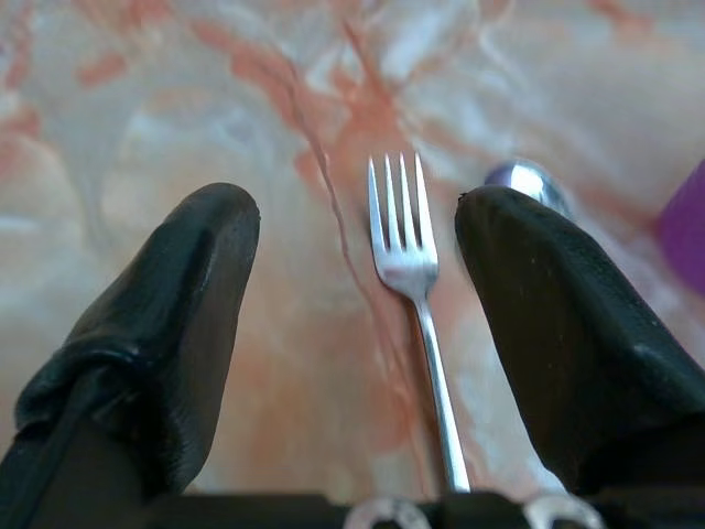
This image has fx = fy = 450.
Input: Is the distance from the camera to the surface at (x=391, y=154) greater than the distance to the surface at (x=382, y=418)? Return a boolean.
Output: True
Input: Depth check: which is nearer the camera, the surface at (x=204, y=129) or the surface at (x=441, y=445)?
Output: The surface at (x=441, y=445)
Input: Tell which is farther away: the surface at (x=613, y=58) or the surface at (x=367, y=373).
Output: The surface at (x=613, y=58)
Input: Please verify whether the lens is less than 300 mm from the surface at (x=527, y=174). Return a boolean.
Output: True
